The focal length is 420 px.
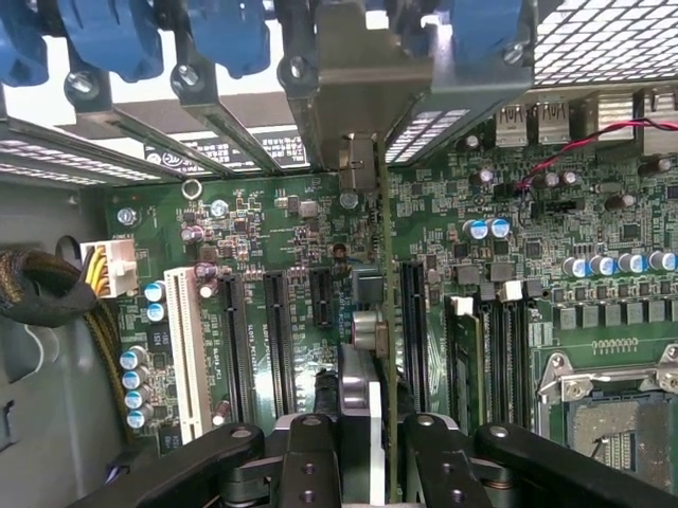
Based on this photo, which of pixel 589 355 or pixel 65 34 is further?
pixel 589 355

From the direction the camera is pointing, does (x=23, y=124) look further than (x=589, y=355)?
No

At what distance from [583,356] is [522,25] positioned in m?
0.17

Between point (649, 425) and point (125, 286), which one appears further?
point (649, 425)

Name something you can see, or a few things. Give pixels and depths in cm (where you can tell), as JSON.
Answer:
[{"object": "green motherboard", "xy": [275, 255], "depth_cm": 19.0}, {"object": "gpu", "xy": [384, 319]}]

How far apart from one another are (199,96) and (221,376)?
0.471 feet

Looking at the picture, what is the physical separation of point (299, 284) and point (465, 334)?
0.249ft

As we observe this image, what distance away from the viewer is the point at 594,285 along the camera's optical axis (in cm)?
19.3

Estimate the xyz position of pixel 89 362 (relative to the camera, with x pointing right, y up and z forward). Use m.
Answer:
(-0.108, -0.045, 0.179)

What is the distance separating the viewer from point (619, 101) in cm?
15.9

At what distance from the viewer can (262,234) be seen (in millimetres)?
189

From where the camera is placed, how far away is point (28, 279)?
0.13 metres

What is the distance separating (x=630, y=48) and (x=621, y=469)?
188mm

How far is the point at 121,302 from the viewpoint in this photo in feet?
0.62

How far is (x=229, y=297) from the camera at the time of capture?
0.19 metres

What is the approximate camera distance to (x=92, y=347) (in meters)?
0.18

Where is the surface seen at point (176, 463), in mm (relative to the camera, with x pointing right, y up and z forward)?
(-34, -43, 87)

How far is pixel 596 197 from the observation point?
19.0cm
